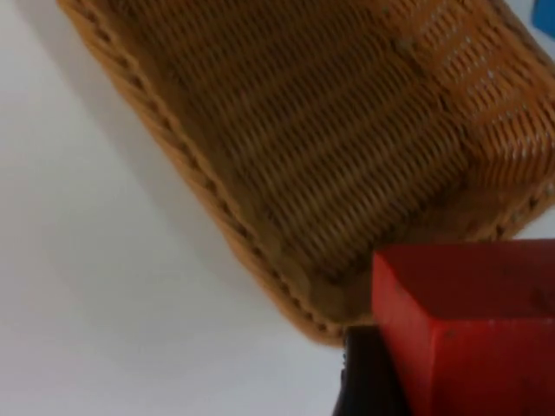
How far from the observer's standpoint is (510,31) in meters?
0.285

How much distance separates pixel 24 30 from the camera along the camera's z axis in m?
0.311

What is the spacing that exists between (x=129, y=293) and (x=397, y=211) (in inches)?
6.18

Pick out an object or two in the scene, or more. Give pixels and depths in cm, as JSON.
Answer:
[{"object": "red cube", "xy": [473, 325], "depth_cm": 7.7}]

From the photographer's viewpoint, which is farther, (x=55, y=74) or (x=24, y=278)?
(x=55, y=74)

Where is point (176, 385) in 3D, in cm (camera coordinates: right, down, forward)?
(-5.5, 8.8, 28.0)

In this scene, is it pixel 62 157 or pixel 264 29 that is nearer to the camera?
pixel 62 157

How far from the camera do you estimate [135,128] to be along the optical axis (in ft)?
1.012

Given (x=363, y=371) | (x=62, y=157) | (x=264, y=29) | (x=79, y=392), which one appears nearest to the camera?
(x=363, y=371)

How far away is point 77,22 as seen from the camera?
9.85 inches

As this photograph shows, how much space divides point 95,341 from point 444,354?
9.38 inches

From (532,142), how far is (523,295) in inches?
9.31

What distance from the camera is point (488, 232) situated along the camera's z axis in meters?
0.255

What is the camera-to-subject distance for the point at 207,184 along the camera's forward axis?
241 mm

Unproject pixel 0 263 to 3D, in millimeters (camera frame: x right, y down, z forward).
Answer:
(-146, 24, 280)

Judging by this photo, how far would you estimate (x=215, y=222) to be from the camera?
23.9 centimetres

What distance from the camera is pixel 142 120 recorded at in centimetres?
24.6

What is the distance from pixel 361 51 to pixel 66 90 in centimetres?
17.6
